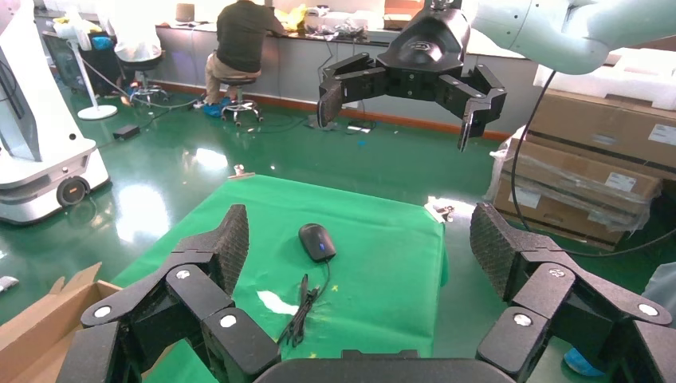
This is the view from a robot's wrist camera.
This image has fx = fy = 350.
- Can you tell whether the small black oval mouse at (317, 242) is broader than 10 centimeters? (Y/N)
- N.
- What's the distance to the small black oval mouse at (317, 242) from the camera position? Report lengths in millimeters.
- 710 millimeters.
